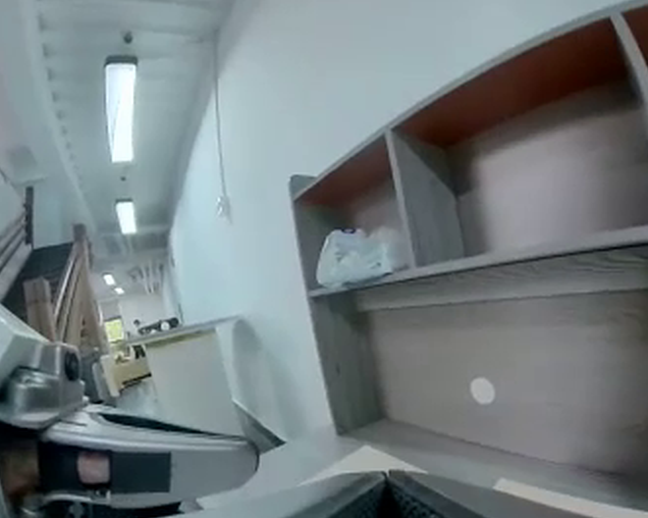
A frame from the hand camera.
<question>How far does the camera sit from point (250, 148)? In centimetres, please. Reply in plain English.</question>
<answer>Point (250, 148) is at a depth of 130.2 cm.</answer>
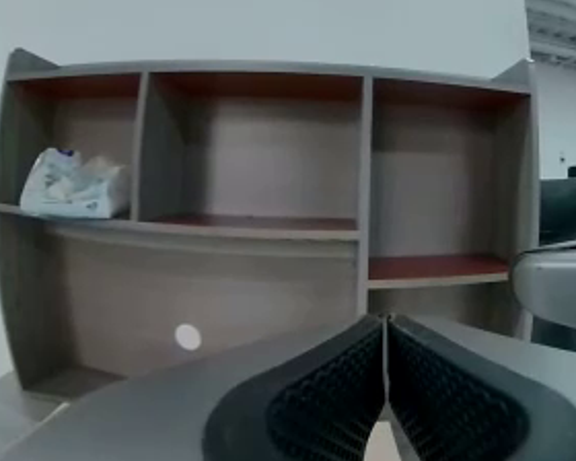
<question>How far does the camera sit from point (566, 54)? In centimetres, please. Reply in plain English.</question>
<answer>Point (566, 54) is at a depth of 219.9 cm.</answer>
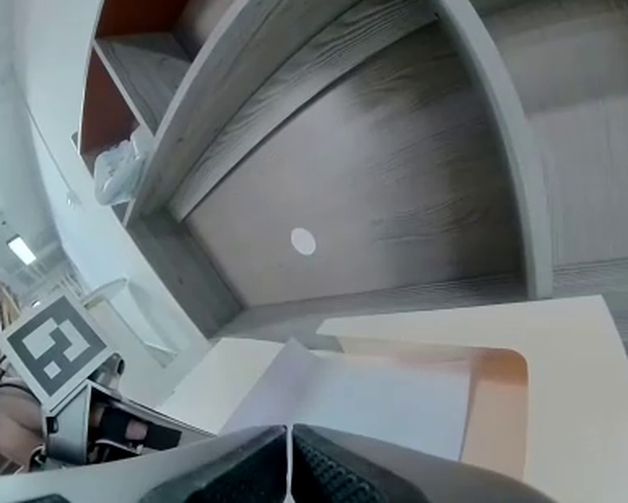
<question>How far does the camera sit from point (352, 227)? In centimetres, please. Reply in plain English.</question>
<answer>Point (352, 227) is at a depth of 35.6 cm.</answer>
